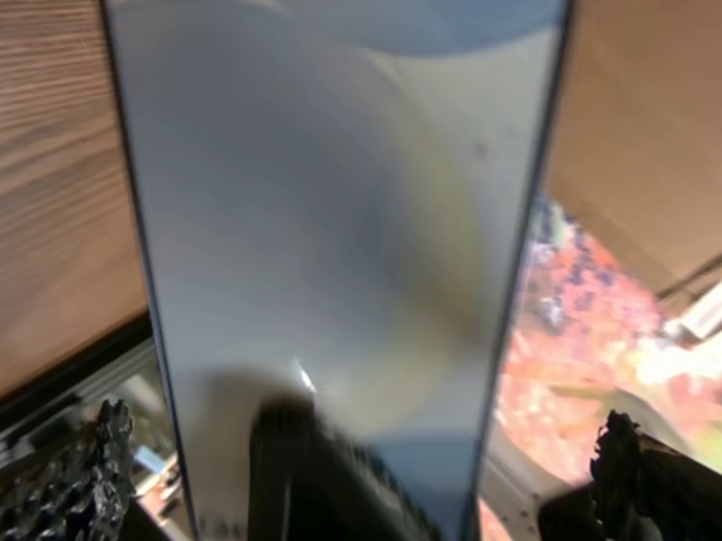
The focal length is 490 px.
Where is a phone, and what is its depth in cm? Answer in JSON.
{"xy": [336, 119], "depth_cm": 8.1}
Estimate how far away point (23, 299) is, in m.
0.232
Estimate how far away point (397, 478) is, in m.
0.117
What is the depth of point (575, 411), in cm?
108.2
